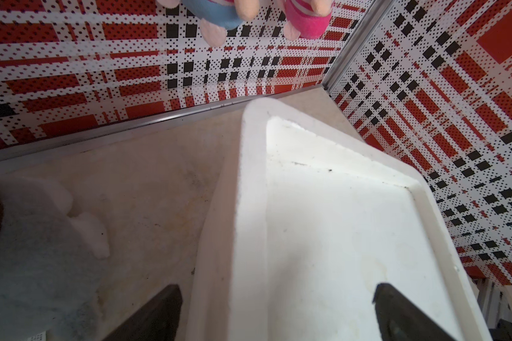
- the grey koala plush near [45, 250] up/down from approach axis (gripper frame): down by 5 cm
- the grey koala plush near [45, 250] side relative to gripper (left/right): left
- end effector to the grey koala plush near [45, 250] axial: 8 cm
